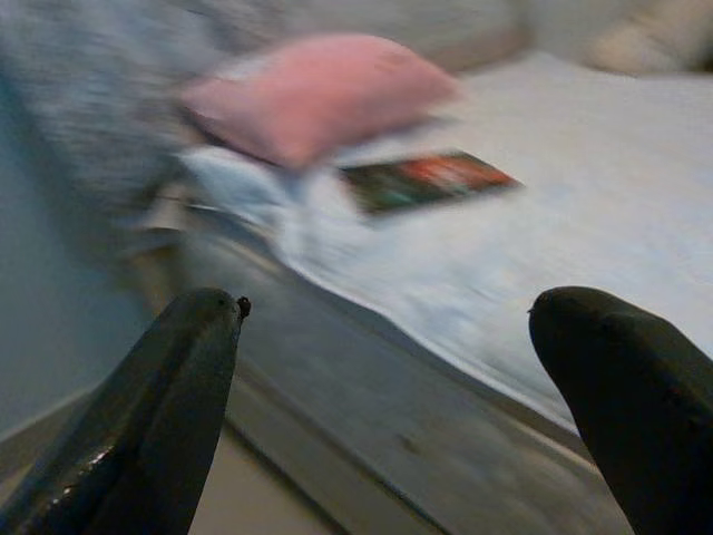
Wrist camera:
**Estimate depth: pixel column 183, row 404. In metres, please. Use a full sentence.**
From where the picture was taken, pixel column 183, row 404 is about 0.070m away.

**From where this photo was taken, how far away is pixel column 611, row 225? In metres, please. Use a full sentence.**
Measured from the camera, pixel column 611, row 225 is 0.503m away.

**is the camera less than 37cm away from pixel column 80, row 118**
no

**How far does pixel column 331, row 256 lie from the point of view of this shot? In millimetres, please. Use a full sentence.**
Pixel column 331, row 256 appears at a camera distance of 533mm.

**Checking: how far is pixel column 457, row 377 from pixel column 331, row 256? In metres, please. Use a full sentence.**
The distance of pixel column 457, row 377 from pixel column 331, row 256 is about 0.196m.

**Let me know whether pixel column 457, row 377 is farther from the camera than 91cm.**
no

